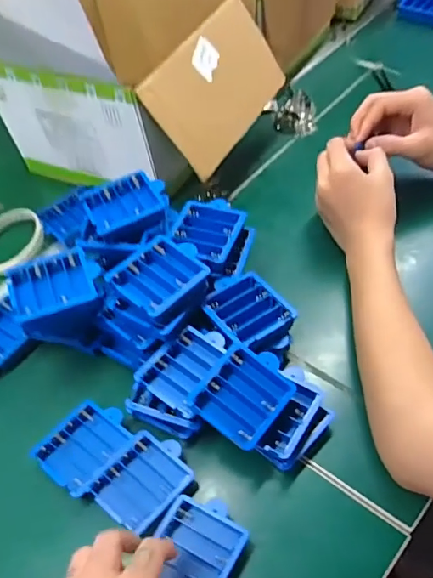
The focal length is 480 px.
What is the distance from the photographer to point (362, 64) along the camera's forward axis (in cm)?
75.4

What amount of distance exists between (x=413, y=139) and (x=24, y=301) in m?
0.413

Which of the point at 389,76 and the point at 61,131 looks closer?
the point at 61,131

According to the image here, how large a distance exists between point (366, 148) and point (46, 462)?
452 millimetres

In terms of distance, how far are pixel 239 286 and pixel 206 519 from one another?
21.2cm

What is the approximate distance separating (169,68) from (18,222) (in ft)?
0.791

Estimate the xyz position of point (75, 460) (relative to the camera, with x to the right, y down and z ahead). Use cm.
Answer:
(-12.3, 15.1, 40.0)

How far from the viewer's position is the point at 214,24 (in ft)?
1.904

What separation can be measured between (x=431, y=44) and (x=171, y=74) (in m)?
0.465

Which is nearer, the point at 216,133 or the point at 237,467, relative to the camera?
the point at 237,467

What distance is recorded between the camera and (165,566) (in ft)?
1.076

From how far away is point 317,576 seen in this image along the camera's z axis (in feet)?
1.052

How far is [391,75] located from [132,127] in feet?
1.335

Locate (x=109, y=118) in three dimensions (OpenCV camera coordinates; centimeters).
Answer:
(-10.7, -16.4, 54.6)

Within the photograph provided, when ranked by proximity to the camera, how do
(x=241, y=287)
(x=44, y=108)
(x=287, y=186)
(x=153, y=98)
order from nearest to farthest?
1. (x=241, y=287)
2. (x=153, y=98)
3. (x=44, y=108)
4. (x=287, y=186)

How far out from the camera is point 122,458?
15.20 inches

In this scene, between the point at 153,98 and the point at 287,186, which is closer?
the point at 153,98

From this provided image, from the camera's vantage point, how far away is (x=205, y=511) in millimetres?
345

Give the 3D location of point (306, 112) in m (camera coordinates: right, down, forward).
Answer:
(0.123, -0.225, 0.703)

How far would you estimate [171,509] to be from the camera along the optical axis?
34.5 centimetres

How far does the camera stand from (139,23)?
2.405 ft

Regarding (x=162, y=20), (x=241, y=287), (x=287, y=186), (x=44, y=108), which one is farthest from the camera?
(x=162, y=20)

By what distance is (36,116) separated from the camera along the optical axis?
0.609m
